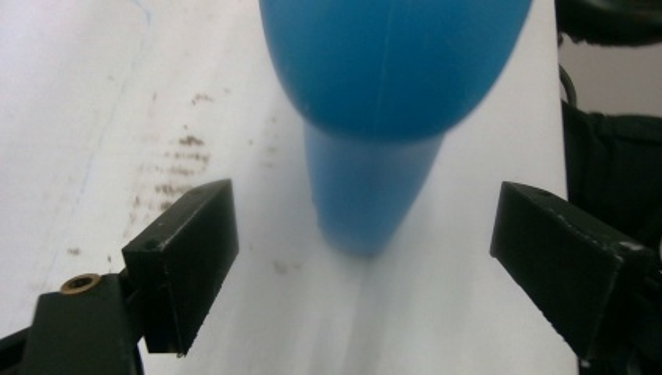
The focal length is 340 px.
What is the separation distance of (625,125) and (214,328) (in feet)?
1.285

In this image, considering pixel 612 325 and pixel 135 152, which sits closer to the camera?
pixel 612 325

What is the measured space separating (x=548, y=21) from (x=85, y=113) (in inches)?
13.38

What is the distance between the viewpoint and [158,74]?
0.243 meters

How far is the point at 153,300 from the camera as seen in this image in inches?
2.74

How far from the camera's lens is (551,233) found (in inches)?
3.07

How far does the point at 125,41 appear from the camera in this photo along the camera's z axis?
0.833 ft

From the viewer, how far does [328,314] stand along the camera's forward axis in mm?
186

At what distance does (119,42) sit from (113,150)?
0.091 m

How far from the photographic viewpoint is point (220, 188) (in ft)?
0.305

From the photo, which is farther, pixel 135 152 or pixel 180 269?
pixel 135 152

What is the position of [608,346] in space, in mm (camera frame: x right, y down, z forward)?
(56, 32, 68)

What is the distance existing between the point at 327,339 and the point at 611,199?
0.280m

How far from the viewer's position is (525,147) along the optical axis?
0.216 metres

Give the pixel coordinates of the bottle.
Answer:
[383, 94]

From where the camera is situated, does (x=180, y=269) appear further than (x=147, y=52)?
No

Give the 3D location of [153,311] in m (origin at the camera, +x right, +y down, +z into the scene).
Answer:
(-0.037, 0.026, 0.070)

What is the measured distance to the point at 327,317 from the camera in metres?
0.186
